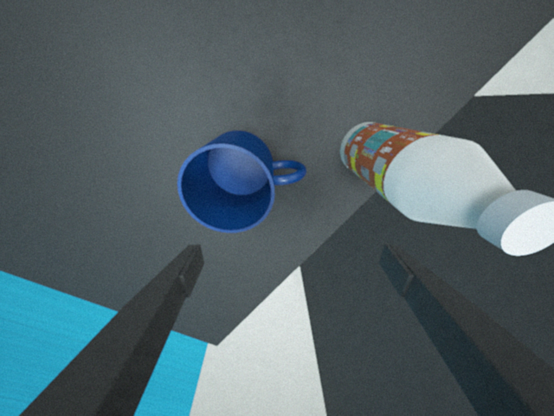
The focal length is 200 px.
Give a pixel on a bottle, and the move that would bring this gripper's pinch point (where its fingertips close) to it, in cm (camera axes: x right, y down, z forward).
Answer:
(448,185), offset (9.4, -4.1, 0.3)

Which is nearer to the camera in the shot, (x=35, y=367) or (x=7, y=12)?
(x=7, y=12)

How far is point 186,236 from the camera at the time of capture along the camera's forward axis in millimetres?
324

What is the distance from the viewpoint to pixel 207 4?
198 mm

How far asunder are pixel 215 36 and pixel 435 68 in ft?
0.812

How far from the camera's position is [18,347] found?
359 millimetres

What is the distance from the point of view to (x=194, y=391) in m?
0.463

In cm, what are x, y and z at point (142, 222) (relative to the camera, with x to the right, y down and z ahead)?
(-20.8, 2.2, 31.0)

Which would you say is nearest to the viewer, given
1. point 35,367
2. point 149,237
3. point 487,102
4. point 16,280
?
point 149,237

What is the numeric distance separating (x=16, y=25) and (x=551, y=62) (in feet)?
6.157

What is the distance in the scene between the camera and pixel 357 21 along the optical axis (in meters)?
0.208

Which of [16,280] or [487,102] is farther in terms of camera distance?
[487,102]

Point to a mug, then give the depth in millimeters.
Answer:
(233, 182), 280 millimeters

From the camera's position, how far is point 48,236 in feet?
1.039

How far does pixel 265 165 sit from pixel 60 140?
0.277m

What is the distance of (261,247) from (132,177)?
214 millimetres

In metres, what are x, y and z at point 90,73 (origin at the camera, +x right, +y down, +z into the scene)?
(-0.206, -0.148, 0.221)

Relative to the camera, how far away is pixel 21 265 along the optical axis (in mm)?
342

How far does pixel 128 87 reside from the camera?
0.228 m
